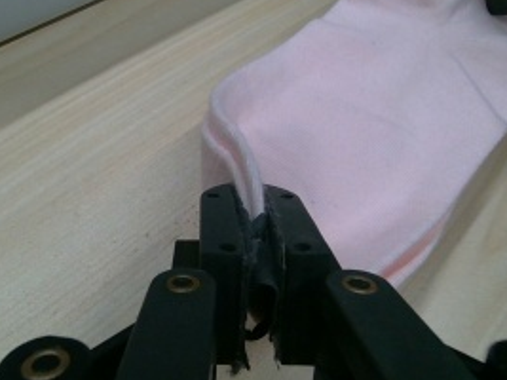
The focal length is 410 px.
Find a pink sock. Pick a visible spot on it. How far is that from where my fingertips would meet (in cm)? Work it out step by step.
Where the fingertips would meet: pixel (246, 227), depth ≈ 11.4 cm
Pink sock: pixel (363, 118), depth ≈ 14.8 cm
Ahead = object depth - fingertip depth = 14.8 - 11.4 = 3.4 cm
Right of the fingertips ≈ 4.5 cm
Down from the fingertips ≈ -3.7 cm
Total distance = √(ahead² + right² + down²) = √(3.4² + 4.5² + (-3.7)²) = 6.7 cm
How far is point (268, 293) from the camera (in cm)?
8.0
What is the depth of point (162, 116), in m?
0.174
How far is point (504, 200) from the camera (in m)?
0.167
